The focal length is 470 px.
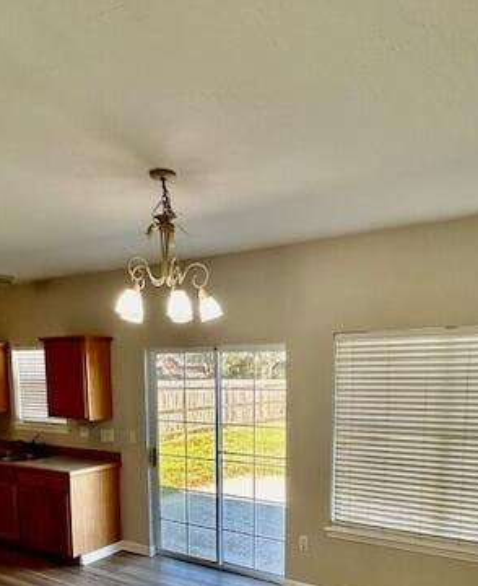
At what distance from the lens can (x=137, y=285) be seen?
2.35 metres

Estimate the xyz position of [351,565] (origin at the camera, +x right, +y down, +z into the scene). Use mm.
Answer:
(834, 2036, 3391)

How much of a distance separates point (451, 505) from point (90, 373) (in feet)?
10.6

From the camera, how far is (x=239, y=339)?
3995mm

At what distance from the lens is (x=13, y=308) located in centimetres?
540

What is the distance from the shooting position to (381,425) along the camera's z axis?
3380 millimetres

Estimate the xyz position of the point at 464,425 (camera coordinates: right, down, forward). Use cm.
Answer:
(146, 88, 312)

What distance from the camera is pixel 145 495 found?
14.4 ft

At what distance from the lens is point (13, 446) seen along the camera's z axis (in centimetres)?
515

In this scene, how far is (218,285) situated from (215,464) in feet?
5.25

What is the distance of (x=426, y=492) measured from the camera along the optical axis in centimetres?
321

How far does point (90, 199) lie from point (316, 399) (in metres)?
2.19

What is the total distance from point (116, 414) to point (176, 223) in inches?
93.1

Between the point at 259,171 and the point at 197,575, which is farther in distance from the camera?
the point at 197,575

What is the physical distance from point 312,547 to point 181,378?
1813 mm

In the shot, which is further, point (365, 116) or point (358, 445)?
point (358, 445)

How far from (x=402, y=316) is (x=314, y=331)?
25.4 inches

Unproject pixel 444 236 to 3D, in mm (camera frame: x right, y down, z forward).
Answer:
(1355, -349, 3291)

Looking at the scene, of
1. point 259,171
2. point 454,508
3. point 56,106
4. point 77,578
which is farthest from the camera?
point 77,578

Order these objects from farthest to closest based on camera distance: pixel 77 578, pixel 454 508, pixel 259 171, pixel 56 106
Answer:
pixel 77 578 → pixel 454 508 → pixel 259 171 → pixel 56 106

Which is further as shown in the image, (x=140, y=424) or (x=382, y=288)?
(x=140, y=424)

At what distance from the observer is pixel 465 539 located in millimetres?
3068

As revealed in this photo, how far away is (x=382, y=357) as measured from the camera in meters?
3.42
